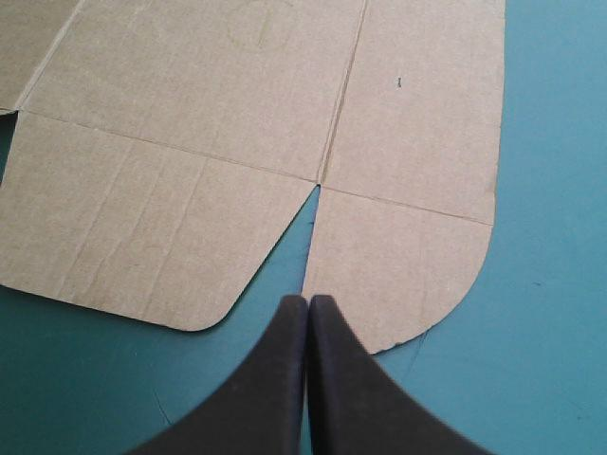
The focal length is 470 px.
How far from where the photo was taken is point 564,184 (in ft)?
0.921

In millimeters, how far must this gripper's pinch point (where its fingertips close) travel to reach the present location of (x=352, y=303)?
120

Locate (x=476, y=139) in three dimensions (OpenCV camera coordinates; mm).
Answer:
(107, -41, 290)

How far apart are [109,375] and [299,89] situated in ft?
0.631

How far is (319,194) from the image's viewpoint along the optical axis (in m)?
0.265

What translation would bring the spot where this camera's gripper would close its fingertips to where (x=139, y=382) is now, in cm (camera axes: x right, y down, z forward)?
(-7.6, 4.9, 9.5)

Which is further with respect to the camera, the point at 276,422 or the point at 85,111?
the point at 85,111

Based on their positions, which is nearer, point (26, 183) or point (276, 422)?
point (276, 422)

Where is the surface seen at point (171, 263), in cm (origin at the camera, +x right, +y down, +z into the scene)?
(-6.7, 3.0, 24.1)

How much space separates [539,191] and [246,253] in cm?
17.5

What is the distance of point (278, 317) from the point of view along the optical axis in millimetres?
103

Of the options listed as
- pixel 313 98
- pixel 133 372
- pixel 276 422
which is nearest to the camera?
pixel 276 422

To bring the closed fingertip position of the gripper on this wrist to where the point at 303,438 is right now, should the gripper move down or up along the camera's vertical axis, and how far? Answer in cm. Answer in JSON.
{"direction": "down", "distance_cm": 6.8}

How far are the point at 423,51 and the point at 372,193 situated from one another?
0.119 metres

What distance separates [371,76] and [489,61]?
84mm

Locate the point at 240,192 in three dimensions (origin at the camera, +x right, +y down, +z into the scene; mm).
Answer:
(-35, -7, 262)

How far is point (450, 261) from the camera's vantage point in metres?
0.254

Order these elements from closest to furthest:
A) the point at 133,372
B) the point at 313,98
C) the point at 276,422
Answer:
the point at 276,422
the point at 133,372
the point at 313,98

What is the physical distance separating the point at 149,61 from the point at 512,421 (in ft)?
0.934

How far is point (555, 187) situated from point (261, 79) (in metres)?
0.190

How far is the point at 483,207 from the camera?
0.270 m

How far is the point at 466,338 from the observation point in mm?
236

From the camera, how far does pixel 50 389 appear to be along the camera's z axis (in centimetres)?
21.3

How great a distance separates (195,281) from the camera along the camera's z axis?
23.8 cm

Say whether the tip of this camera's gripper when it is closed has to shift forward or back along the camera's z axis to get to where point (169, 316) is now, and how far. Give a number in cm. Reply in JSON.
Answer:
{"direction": "forward", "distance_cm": 10.7}

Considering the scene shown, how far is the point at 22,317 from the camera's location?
0.226 metres

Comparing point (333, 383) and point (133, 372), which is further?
point (133, 372)
